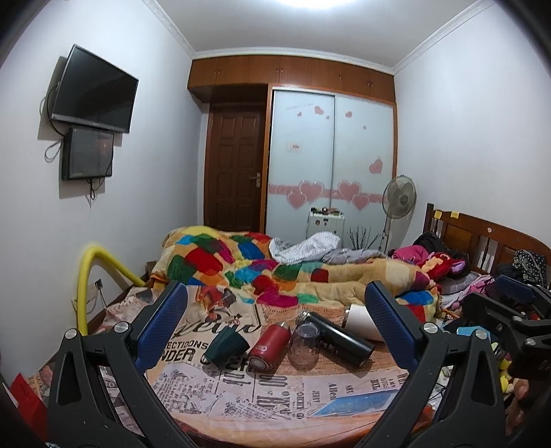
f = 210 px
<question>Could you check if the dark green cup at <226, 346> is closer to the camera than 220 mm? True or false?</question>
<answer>False</answer>
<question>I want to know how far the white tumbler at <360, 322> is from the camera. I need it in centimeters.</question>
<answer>44.6 cm</answer>
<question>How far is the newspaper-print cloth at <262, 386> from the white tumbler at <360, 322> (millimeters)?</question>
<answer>273 mm</answer>
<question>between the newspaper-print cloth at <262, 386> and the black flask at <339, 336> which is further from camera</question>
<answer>The black flask</answer>
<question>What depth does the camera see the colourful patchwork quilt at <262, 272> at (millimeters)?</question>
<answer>974 mm</answer>
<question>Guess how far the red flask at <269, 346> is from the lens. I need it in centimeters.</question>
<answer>38.6 cm</answer>
